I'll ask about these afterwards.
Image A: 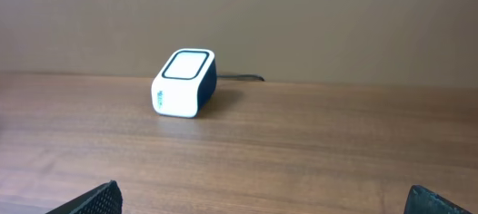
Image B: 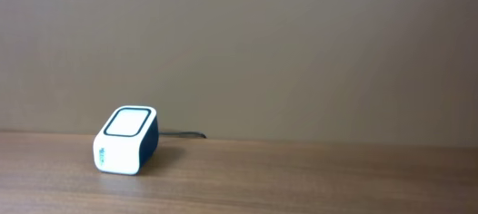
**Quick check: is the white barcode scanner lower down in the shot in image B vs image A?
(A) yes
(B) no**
A

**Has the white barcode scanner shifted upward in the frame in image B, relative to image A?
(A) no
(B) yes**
A

